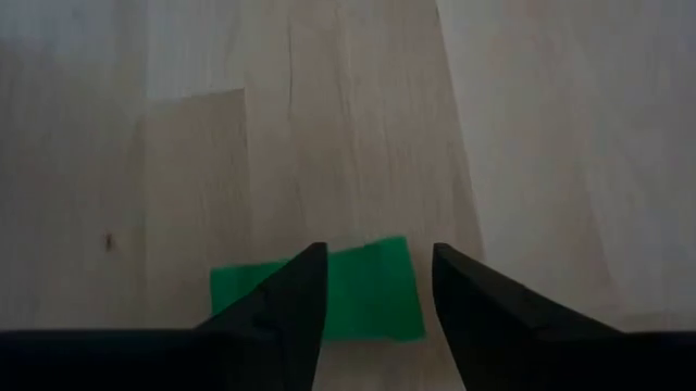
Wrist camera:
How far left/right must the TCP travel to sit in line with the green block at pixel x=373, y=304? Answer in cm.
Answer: 0.2 to the left
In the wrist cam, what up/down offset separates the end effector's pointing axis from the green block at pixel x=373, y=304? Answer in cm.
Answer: 2.0 down
